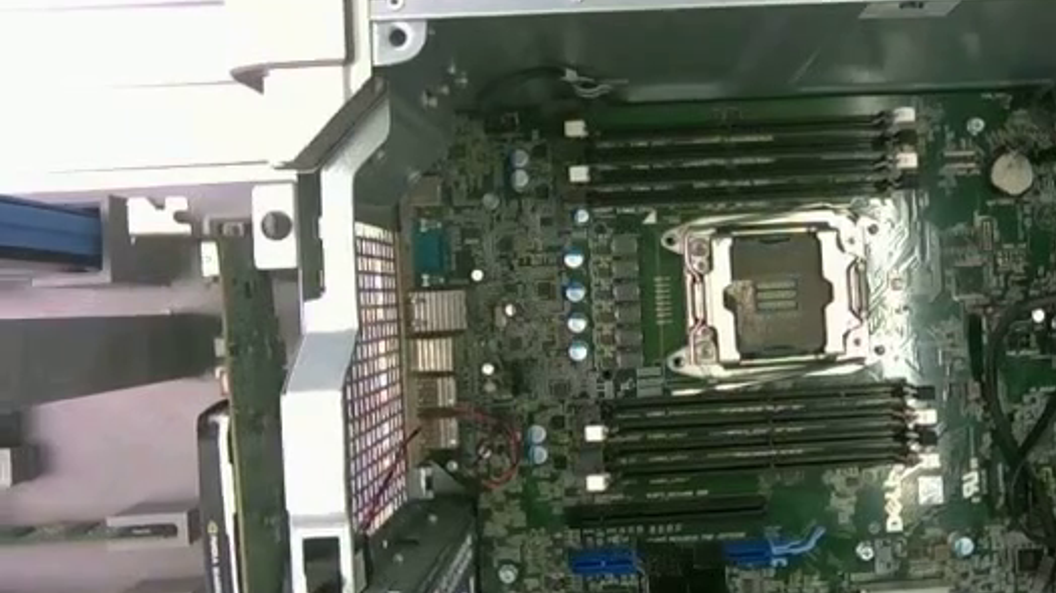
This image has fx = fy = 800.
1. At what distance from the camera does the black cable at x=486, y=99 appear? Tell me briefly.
About 33.2 cm.
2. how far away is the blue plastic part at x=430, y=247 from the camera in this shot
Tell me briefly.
Looks like 35.6 cm.
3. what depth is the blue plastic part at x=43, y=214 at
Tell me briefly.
Looks like 30.7 cm.
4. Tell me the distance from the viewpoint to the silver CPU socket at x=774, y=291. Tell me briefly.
Depth: 36.6 cm.
